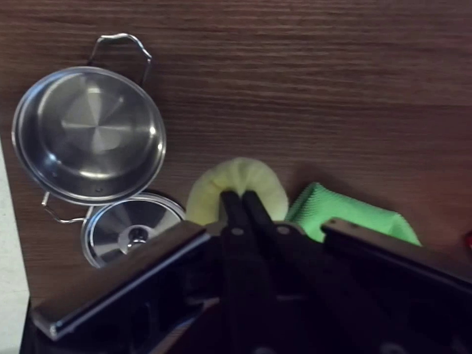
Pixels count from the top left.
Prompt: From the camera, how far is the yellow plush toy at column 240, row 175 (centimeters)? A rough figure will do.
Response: 17 centimeters

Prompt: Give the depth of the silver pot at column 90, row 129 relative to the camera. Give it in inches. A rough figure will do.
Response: 10 inches

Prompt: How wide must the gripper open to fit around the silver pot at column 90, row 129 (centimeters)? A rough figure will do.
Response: 10 centimeters

